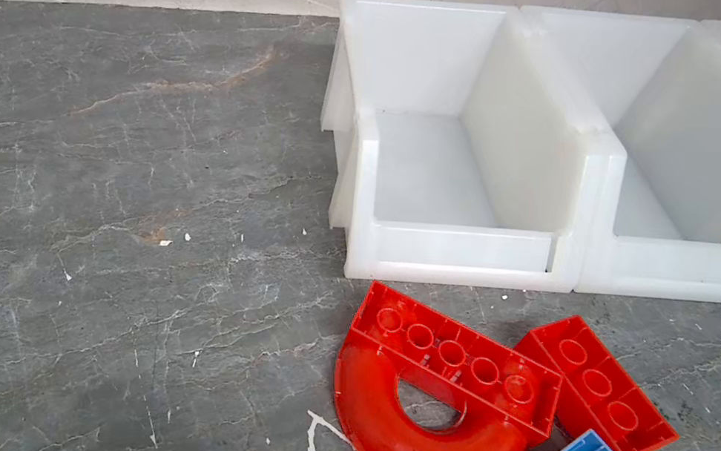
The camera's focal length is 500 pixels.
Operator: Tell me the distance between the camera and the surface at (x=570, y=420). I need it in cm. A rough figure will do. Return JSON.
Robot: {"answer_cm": 26}
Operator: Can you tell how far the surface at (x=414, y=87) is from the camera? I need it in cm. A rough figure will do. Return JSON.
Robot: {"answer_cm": 40}
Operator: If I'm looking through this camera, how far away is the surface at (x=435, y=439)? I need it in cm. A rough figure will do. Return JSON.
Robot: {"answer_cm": 24}
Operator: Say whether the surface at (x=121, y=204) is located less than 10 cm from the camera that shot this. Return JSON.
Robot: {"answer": false}
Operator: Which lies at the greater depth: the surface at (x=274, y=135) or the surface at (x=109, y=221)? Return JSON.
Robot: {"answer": "surface at (x=274, y=135)"}
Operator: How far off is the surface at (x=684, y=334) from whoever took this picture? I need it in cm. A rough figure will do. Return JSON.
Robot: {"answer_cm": 33}
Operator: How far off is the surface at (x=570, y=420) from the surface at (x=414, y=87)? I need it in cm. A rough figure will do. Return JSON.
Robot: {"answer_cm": 23}
